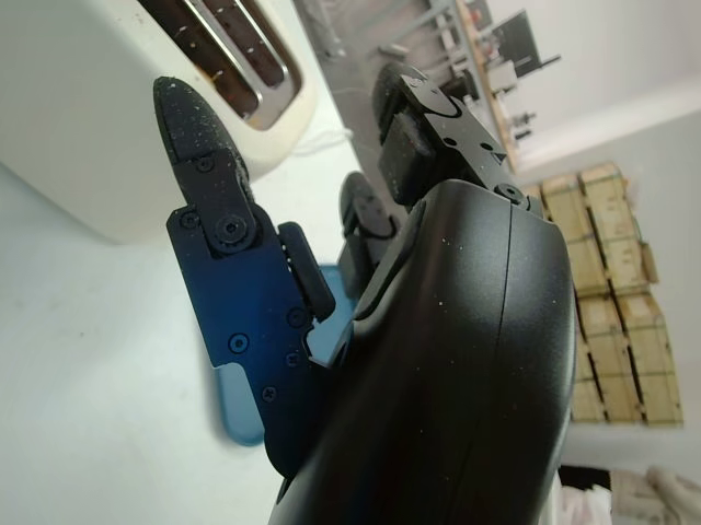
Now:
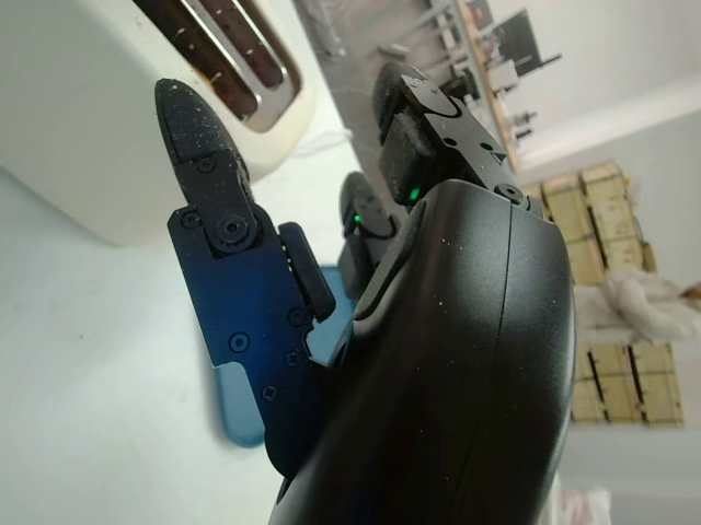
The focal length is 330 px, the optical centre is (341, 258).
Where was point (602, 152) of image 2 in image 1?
[602, 153]
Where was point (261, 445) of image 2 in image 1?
[261, 445]
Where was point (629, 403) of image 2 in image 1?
[629, 403]
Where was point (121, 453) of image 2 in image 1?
[121, 451]
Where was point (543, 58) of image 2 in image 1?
[542, 59]
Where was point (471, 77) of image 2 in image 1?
[470, 78]
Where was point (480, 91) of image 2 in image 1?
[479, 92]
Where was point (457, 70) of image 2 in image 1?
[456, 71]
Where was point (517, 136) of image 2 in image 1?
[516, 136]
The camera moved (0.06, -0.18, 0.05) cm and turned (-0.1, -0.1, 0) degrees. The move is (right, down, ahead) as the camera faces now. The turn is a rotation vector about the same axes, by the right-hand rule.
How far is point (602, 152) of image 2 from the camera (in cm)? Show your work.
In image 1: (602, 153)
Lens distortion: small
Corrected for the turn = (602, 153) rotated by (0.1, 0.1, 0) degrees = (603, 152)
Shift in x = 603 - 602 = 1 px, too small to triangulate
Depth ~ 249.0 cm
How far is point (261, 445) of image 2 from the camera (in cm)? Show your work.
In image 1: (261, 445)
Lens distortion: small
Corrected for the turn = (261, 445) rotated by (0.1, 0.1, 0) degrees = (262, 444)
Shift in x = 262 - 261 = 1 px, too small to triangulate
Depth ~ 30.8 cm
